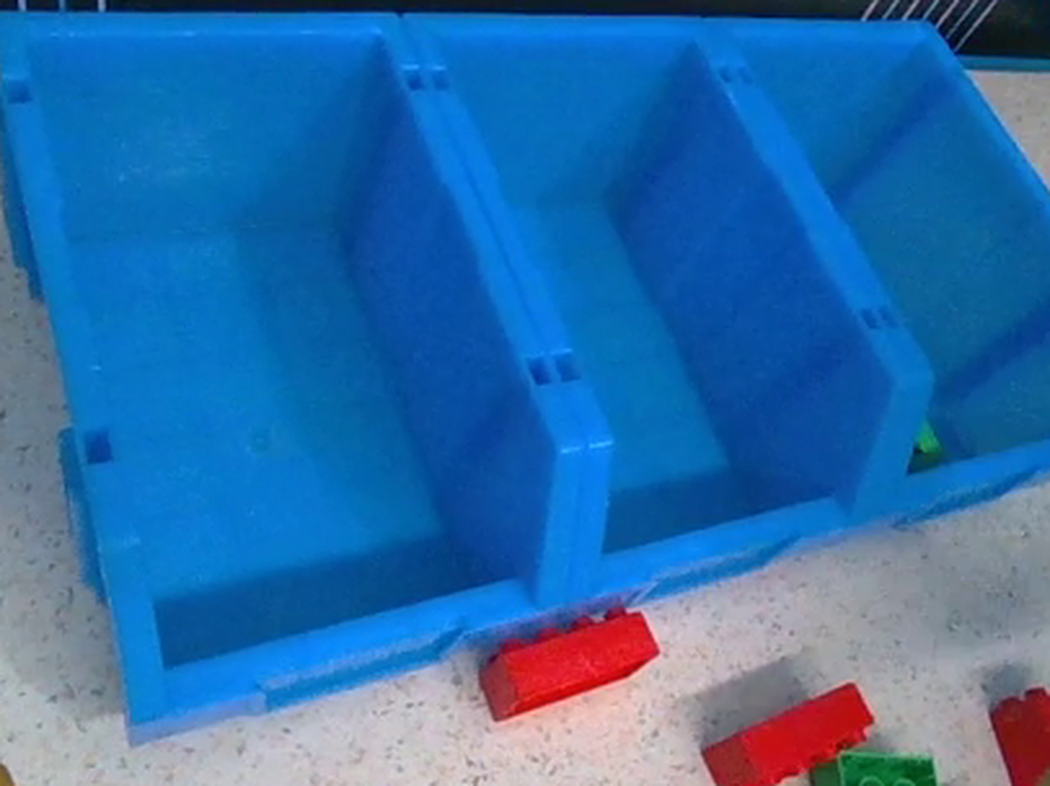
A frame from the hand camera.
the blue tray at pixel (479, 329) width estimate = 250 millimetres.
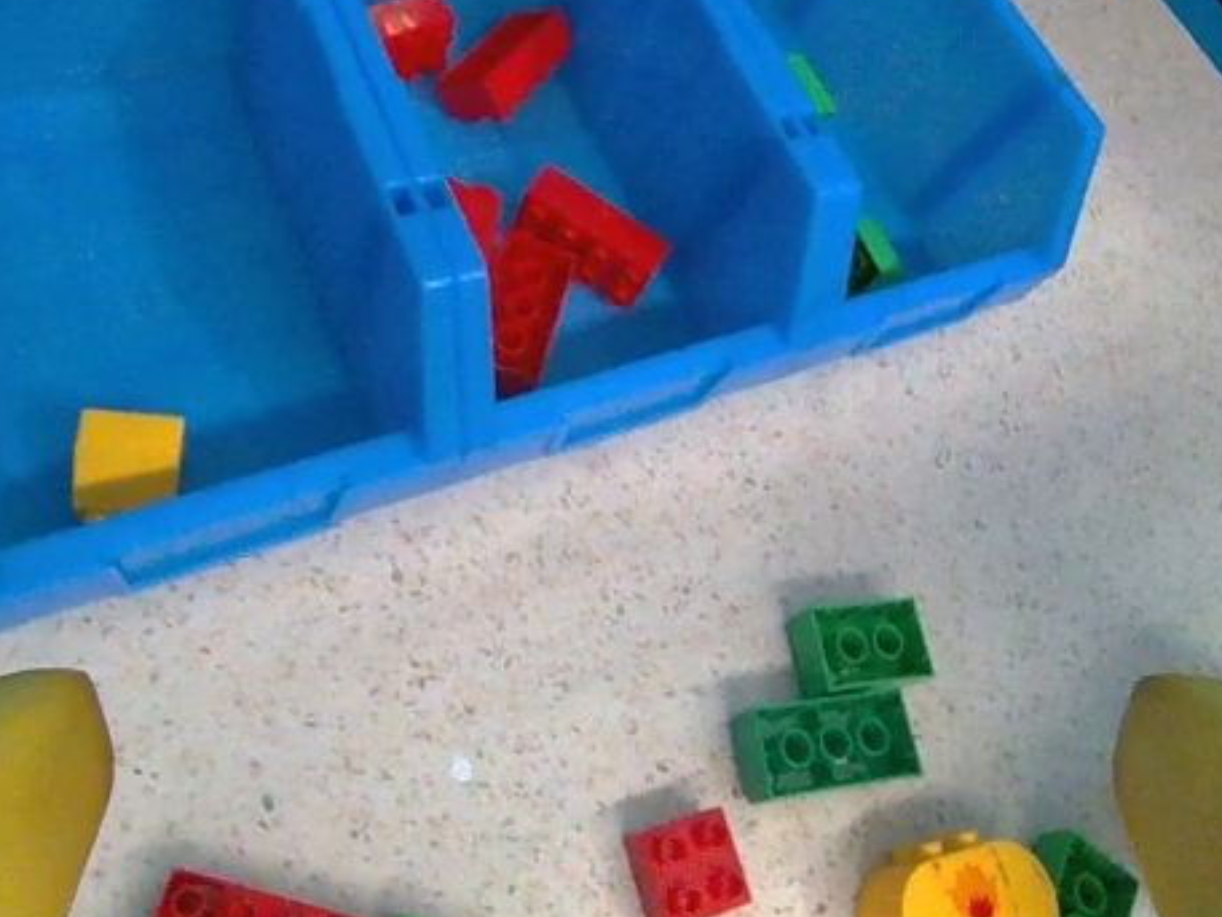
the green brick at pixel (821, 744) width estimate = 32 millimetres.
